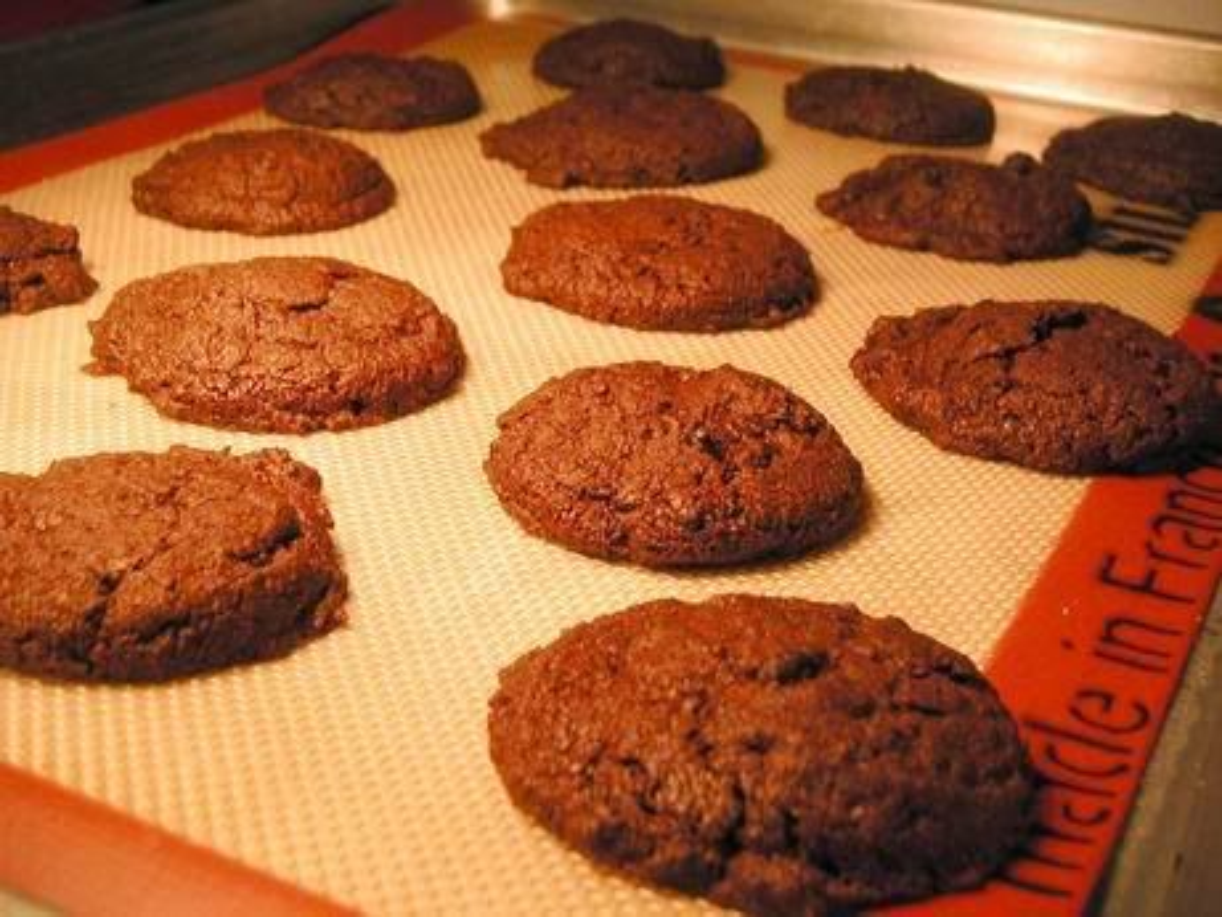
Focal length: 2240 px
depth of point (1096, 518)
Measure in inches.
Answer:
roughly 17.6 in
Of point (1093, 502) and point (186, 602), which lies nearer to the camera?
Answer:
point (186, 602)
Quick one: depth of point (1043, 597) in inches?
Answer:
roughly 16.5 in
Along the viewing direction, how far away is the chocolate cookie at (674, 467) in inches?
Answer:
roughly 17.0 in
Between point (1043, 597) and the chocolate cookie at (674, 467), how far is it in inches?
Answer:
roughly 2.9 in
